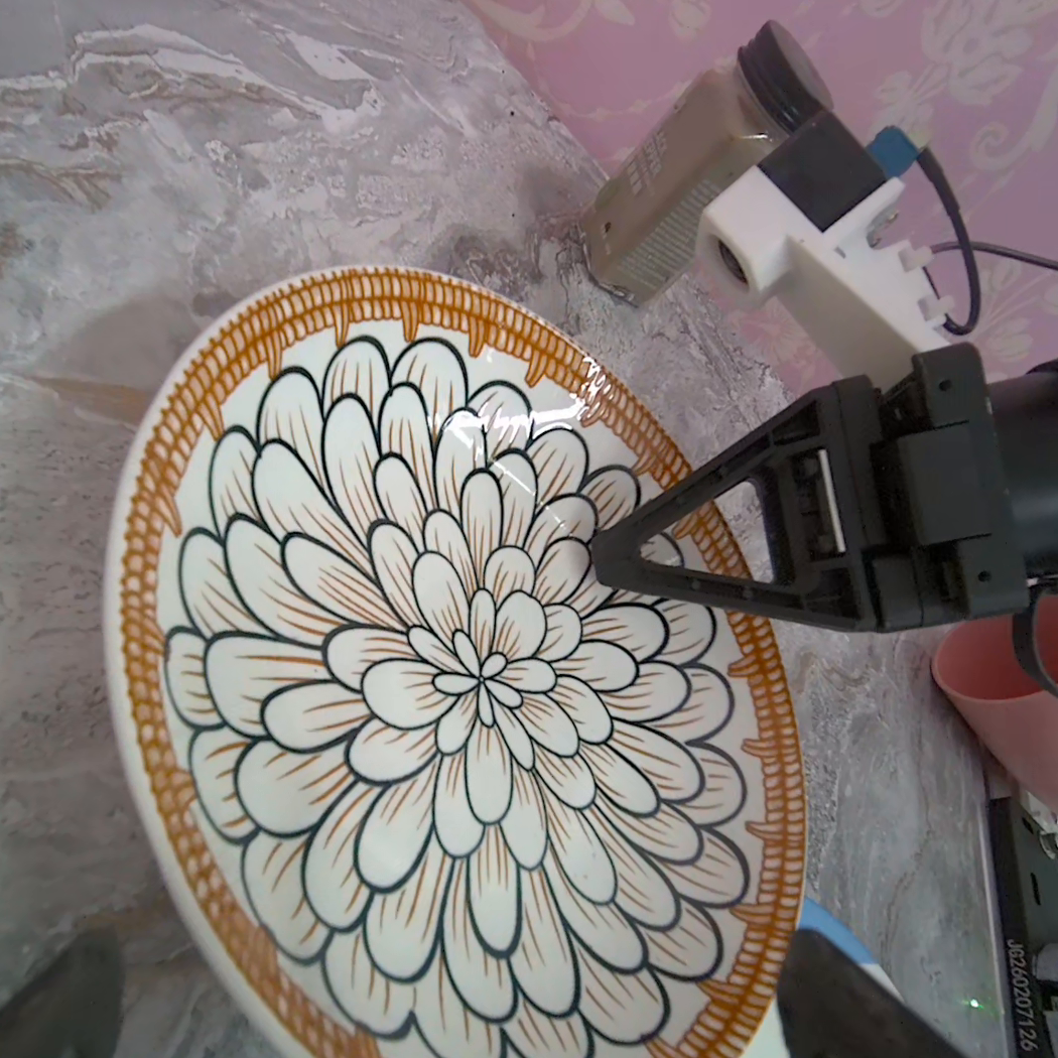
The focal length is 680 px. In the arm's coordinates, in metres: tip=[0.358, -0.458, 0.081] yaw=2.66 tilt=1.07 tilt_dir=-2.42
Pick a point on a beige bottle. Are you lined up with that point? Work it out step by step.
Beige bottle: pixel (743, 107)
Where the gripper would land if it went straight down: (313, 975)
Offset right in the image ≈ 0.126 m
Offset up in the image ≈ 0.280 m
Image right, in the arm's axes = (cos(yaw), sin(yaw)) = (cos(2.66), sin(2.66)) = (-0.886, 0.463)
Image up, in the arm's axes = (-sin(yaw), cos(yaw)) = (-0.463, -0.886)
Move = offset right * image right + offset up * image up = 0.126 * (-0.886, 0.463) + 0.280 * (-0.463, -0.886) = (-0.241, -0.190) m
Target = tip + move = (0.358, -0.458) + (-0.241, -0.190) = (0.117, -0.648) m
Length of the move = sqrt((-0.241)^2 + (-0.190)^2) = 0.307 m
Lined up (within 0.02 m)? 0.307 >= 0.02, so no
